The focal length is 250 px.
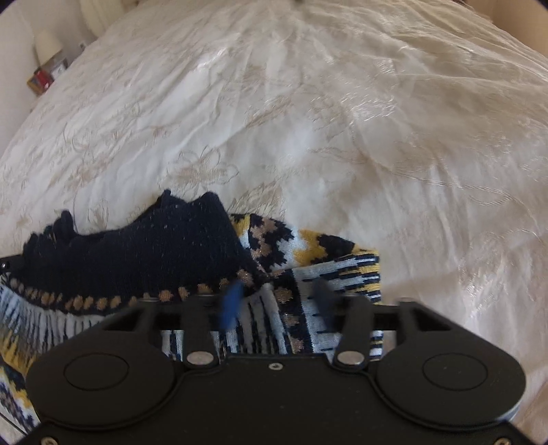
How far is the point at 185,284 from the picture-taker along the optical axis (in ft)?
0.527

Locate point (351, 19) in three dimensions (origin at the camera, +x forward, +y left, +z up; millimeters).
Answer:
(388, -156, 431)

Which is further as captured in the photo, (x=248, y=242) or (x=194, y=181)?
(x=194, y=181)

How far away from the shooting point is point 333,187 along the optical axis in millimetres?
187

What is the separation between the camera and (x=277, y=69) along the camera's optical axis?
289 mm

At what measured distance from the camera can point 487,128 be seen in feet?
0.493

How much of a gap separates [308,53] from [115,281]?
0.368 meters

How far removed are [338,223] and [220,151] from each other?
0.126 metres

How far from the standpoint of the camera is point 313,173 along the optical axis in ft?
0.643

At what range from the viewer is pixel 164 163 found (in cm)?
23.1

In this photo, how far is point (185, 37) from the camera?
1.511 ft

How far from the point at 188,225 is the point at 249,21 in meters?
0.564

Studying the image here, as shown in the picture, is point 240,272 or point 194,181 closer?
point 240,272

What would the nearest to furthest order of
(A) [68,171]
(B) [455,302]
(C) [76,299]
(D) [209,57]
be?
1. (B) [455,302]
2. (C) [76,299]
3. (A) [68,171]
4. (D) [209,57]

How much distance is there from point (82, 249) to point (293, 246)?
202mm

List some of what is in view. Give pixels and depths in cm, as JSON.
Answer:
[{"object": "patterned sleeve", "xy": [325, 259], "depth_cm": 16.3}, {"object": "sweater", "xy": [136, 259], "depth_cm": 17.3}]

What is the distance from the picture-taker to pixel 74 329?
146mm

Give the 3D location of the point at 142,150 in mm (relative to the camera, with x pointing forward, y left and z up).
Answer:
(246, 148, 83)
